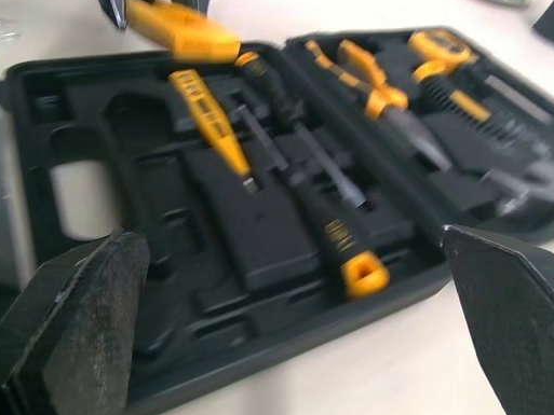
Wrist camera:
Of the spot at pixel [76, 319] and the spot at pixel [281, 353], which sits deeper in the scene?
Answer: That's the spot at pixel [281, 353].
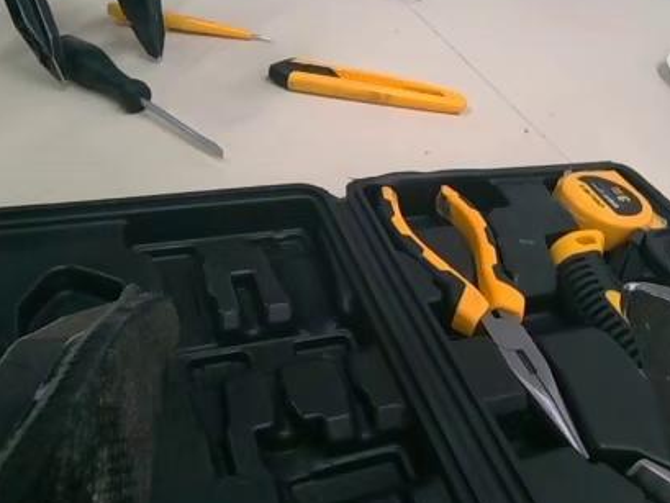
Of the spot at pixel [97, 13] and the spot at pixel [149, 164], which sits deeper in the scene?
Answer: That's the spot at pixel [97, 13].
